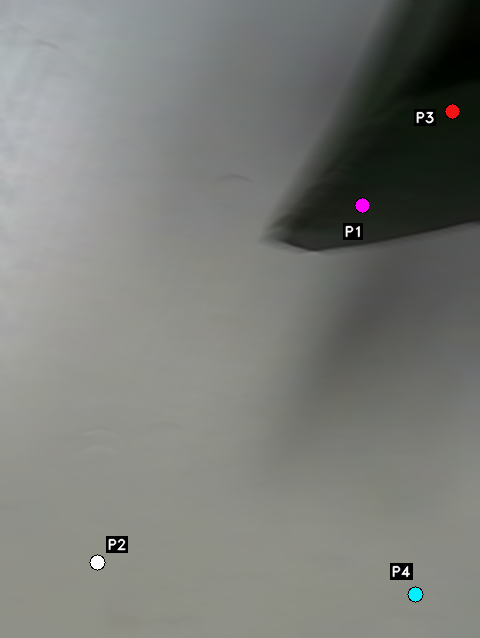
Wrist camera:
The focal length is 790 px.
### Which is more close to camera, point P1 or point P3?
point P3

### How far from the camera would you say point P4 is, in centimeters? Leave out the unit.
29.1

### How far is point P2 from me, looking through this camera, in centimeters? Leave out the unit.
26.6

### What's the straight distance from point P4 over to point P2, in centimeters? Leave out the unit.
12.1

